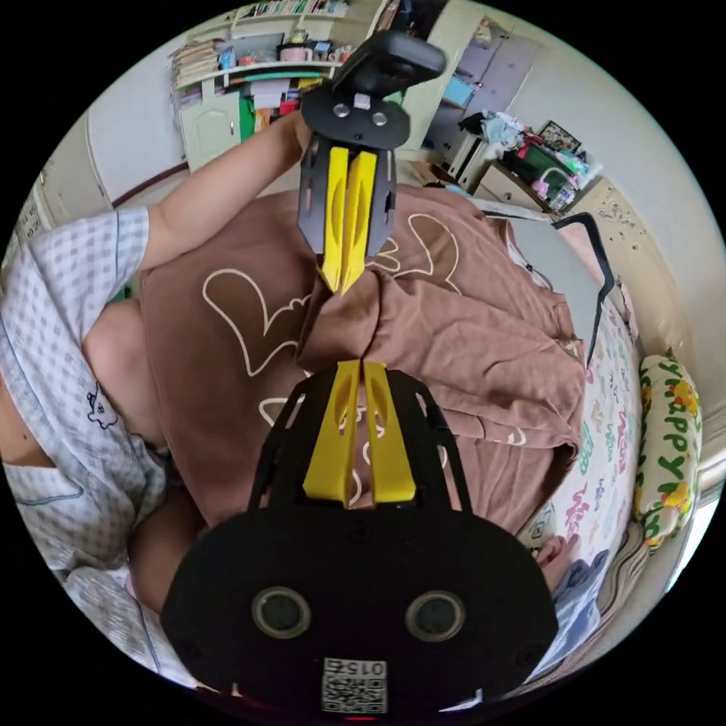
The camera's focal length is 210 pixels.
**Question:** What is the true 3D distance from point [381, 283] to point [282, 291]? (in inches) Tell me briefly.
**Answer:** It's about 4.3 in.

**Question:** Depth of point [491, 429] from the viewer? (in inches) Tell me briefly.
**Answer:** It's 8.3 in away.

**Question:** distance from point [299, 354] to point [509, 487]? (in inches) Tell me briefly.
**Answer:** They're about 11.3 in apart.

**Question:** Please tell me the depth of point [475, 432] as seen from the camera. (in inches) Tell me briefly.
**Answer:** Maybe 8.1 in.

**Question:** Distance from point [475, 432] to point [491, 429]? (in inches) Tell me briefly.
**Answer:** Roughly 1.0 in in a straight line.

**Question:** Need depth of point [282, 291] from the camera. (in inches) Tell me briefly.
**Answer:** I'd estimate 8.5 in.

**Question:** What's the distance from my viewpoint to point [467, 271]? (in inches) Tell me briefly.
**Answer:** Somewhere near 12.2 in.

